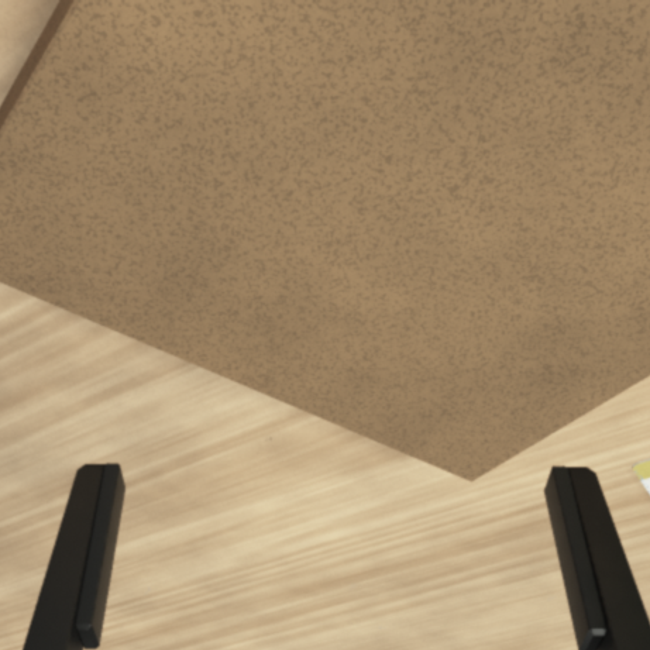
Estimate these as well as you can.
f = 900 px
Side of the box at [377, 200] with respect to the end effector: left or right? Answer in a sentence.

Horizontally, the box is offset from the gripper to the right.

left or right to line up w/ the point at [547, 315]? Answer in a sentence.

The lateral correction needed for the point at [547, 315] is to the right.

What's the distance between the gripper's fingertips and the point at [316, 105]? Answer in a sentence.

The point at [316, 105] lies roughly 8.5 centimetres from the fingertips.

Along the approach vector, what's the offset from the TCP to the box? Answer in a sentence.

The box lies ahead of the gripper tips, along the gripper axis, by 8.6 centimetres.

